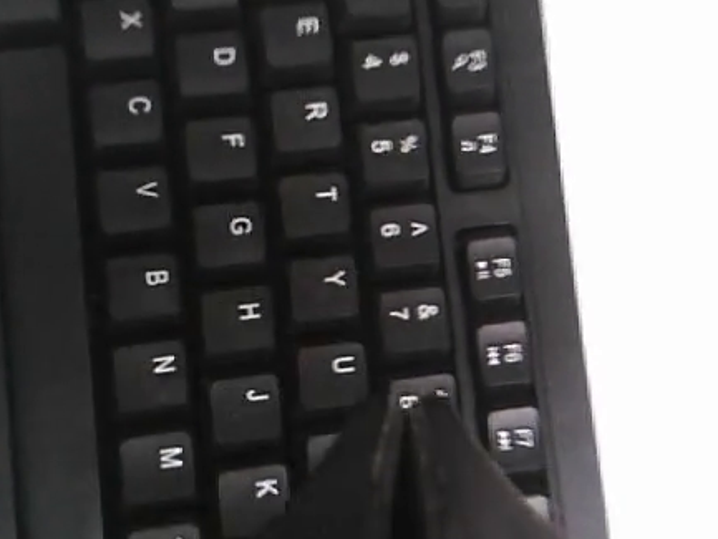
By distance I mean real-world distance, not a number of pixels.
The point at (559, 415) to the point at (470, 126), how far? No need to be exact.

It's about 7 cm.

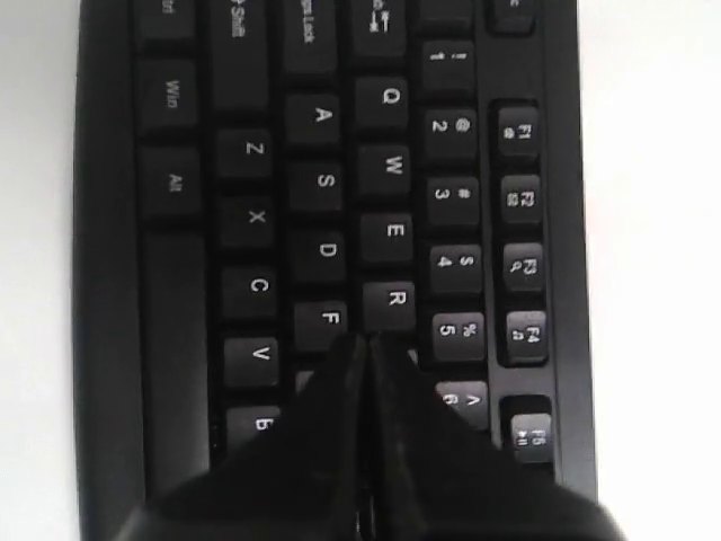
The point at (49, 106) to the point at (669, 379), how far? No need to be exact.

It's about 20 cm.

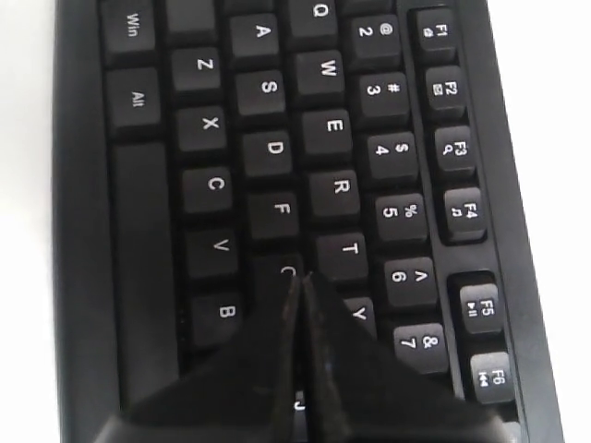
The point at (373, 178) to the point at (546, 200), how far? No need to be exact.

It's about 7 cm.

